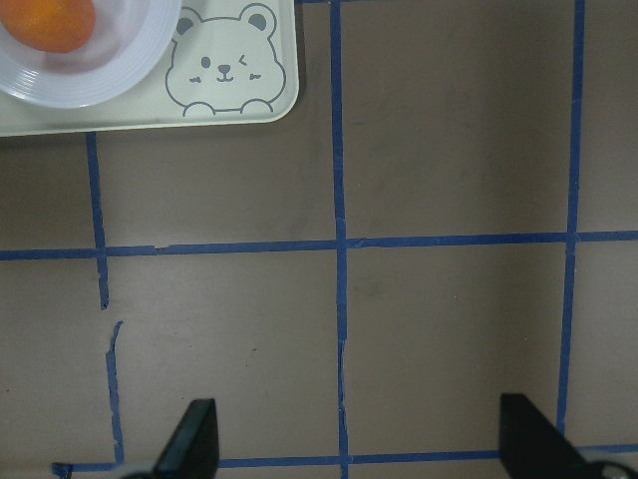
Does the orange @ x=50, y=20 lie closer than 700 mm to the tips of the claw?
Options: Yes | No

Yes

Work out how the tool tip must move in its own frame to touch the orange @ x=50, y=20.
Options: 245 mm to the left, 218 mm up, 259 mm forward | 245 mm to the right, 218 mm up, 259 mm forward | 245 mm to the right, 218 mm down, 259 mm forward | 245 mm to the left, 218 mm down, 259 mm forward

245 mm to the left, 218 mm up, 259 mm forward

